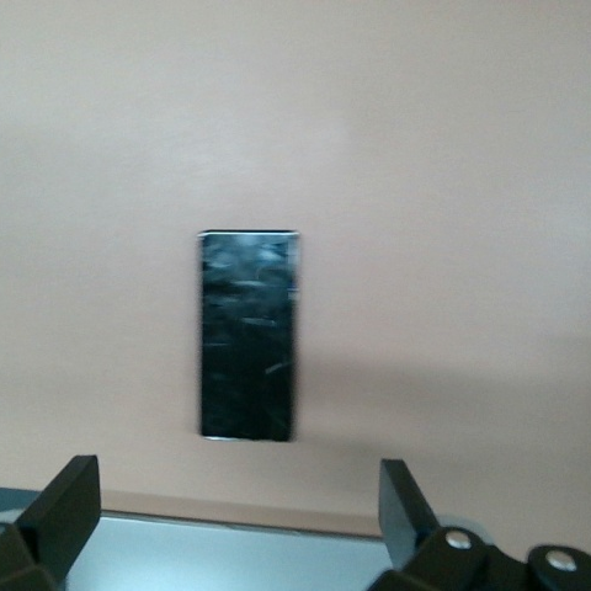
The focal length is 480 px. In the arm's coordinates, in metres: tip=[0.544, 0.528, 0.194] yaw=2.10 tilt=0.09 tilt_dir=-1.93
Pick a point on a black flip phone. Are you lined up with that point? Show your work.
Black flip phone: pixel (249, 265)
Where the gripper would land: (274, 365)
Error right in the image ≈ -0.017 m
Error up in the image ≈ 0.075 m
Image right, in the arm's axes = (cos(yaw), sin(yaw)) = (cos(2.10), sin(2.10)) = (-0.505, 0.863)
Image up, in the arm's axes = (-sin(yaw), cos(yaw)) = (-0.863, -0.505)
Move = error right * image right + error up * image up = -0.017 * (-0.505, 0.863) + 0.075 * (-0.863, -0.505) = (-0.056, -0.053) m
New position = tip + move = (0.544, 0.528) + (-0.056, -0.053) = (0.488, 0.475) m
Length of the move = sqrt((-0.056)^2 + (-0.053)^2) = 0.077 m
Lined up (within 0.02 m)? 0.077 >= 0.02, so no
